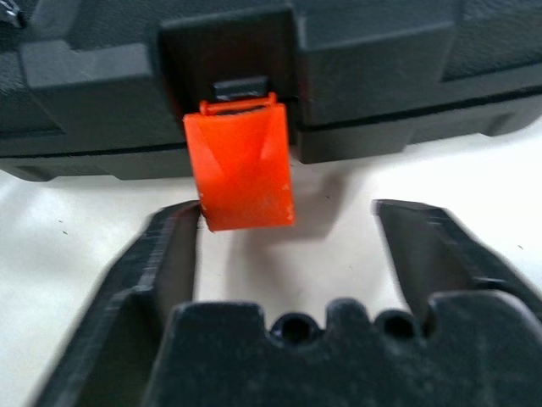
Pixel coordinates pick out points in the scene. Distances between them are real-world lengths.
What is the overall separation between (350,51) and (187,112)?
5.1 centimetres

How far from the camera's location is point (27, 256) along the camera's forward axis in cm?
12.7

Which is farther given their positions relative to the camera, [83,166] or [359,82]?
[83,166]

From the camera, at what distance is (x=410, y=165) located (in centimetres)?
13.2

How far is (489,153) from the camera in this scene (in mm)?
129

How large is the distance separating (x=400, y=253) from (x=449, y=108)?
1.98 inches

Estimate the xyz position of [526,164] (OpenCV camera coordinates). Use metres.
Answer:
(0.098, -0.015, 0.126)

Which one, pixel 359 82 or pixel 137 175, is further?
pixel 137 175

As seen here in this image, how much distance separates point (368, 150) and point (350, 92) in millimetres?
35

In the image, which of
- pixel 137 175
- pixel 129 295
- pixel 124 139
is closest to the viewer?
pixel 129 295

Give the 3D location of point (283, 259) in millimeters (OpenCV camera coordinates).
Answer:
(6, 21, 124)

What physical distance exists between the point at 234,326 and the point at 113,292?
2.5cm

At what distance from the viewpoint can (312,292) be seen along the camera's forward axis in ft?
0.39

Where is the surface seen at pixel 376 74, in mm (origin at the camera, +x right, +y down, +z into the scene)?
(30, -35, 91)

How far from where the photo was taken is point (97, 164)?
0.401ft

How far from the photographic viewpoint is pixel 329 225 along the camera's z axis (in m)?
0.13

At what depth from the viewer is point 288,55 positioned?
0.09m

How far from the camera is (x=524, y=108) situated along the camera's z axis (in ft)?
0.36

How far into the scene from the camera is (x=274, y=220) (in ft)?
0.32

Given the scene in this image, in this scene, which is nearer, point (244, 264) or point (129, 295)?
point (129, 295)

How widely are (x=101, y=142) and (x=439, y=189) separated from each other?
12.2cm

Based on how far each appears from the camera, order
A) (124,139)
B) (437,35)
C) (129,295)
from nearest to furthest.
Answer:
(129,295)
(437,35)
(124,139)

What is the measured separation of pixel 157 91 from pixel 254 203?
0.131ft
